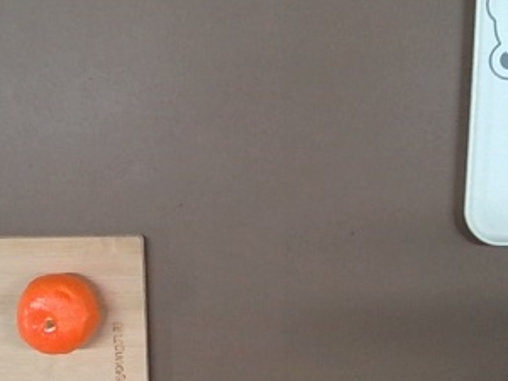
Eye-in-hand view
Query: If the orange seen at (x=58, y=314) were slid sideways to the nearer side edge of the photo, which edge would it reach, left or right?
Result: Left
Query: Which of the image's two halves, right or left, should you print if you want the orange seen at (x=58, y=314) in the print?
Result: Left
